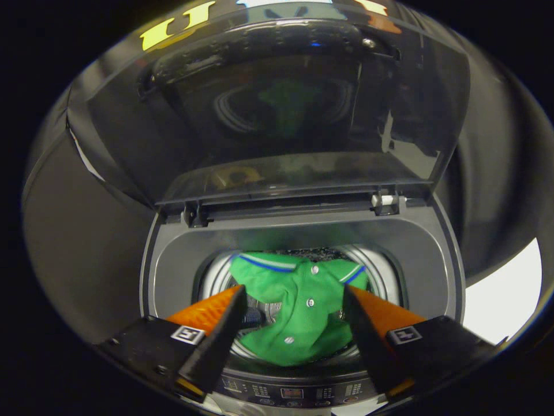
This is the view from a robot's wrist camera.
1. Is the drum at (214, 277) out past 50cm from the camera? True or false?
false
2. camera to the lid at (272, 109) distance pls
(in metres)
0.133
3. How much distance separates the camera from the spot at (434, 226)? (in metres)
0.149
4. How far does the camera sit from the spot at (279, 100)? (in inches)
4.9
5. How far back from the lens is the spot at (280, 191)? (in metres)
0.204
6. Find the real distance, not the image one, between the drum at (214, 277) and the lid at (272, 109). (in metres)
0.274
